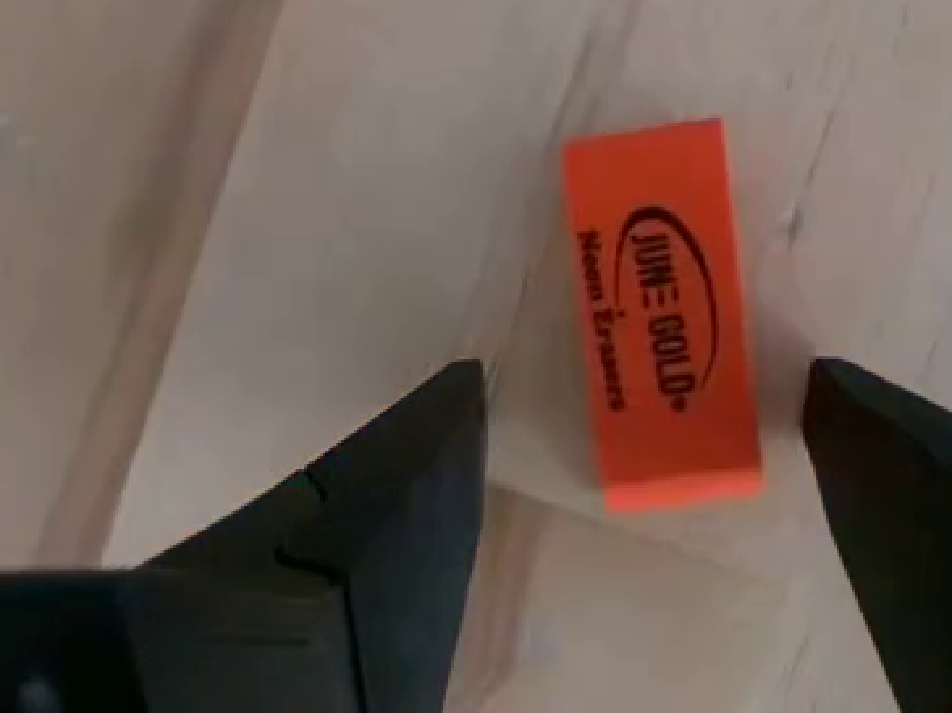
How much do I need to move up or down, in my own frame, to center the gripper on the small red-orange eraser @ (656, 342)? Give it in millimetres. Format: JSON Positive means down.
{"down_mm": -12}
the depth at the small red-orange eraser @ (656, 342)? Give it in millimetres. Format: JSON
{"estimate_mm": 97}
